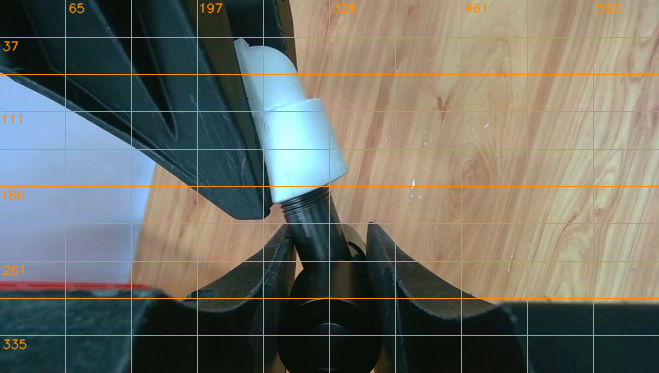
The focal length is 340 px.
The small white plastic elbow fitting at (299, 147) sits 11 centimetres from the camera.
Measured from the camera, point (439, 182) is 29 centimetres away.
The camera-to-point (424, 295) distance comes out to 7 centimetres.
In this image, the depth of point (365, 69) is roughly 36 centimetres.
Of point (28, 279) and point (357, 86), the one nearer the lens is point (357, 86).
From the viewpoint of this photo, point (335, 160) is 11 centimetres away.
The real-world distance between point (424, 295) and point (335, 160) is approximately 5 centimetres.
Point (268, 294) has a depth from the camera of 7 centimetres.
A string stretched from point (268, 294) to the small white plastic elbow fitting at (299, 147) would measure 5 centimetres.
